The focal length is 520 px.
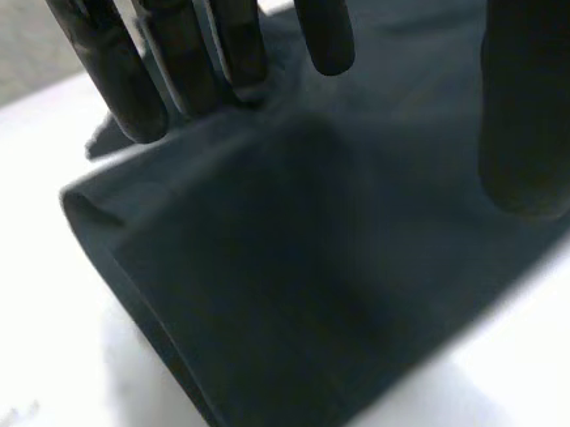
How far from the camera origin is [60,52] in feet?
2.230

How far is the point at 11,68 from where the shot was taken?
66.2 cm

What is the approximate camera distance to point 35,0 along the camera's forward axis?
642 millimetres

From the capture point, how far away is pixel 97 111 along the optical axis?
586 millimetres

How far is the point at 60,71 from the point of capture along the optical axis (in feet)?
2.257

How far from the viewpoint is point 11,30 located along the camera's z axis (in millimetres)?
644

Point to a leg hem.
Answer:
(137,294)

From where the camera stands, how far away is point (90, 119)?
0.572 meters
